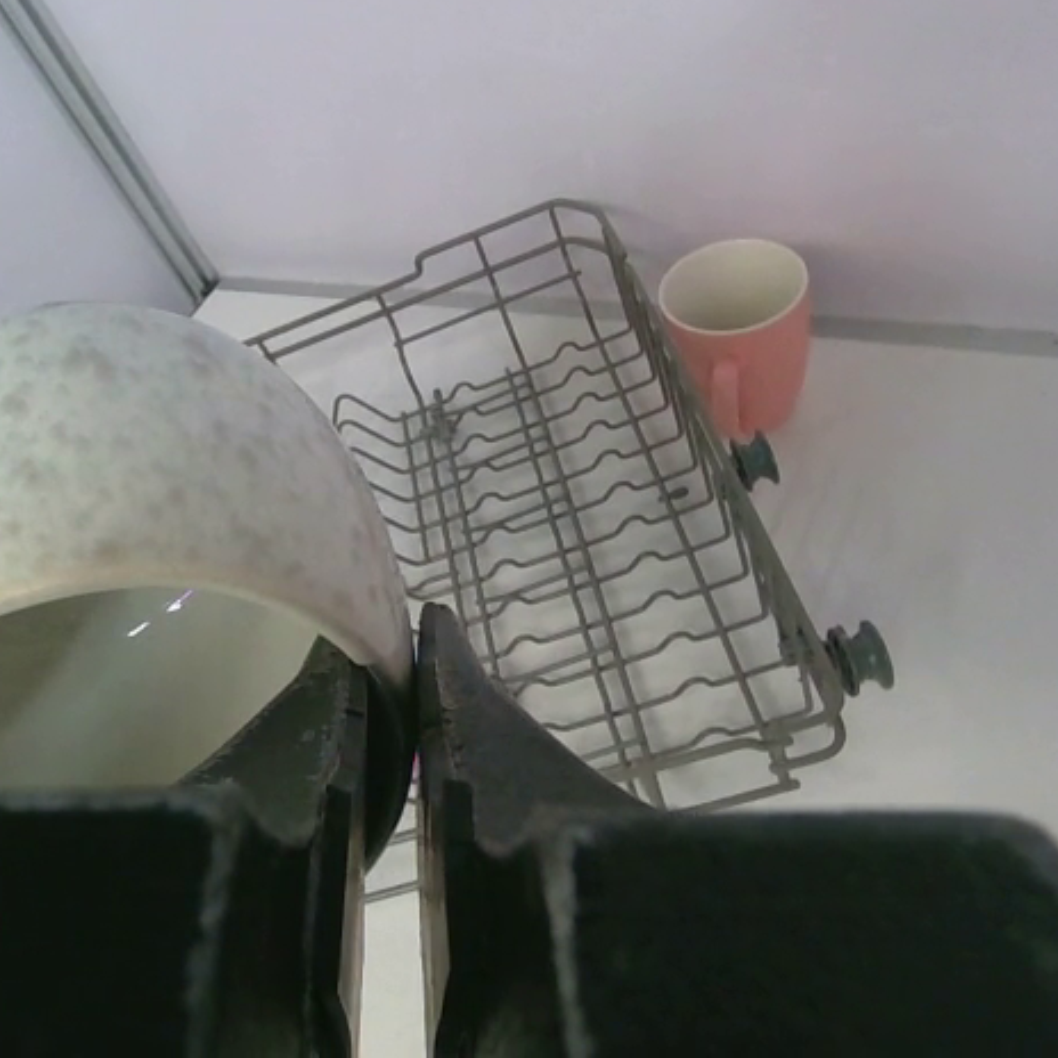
Which is at less depth: the dish rack at (x=564, y=498) or the speckled white mug at (x=67, y=539)?
The speckled white mug

how wide the pink cup at (x=735, y=295) is?
About 76 mm

How long is the pink cup at (x=735, y=295) physically?
About 113 mm

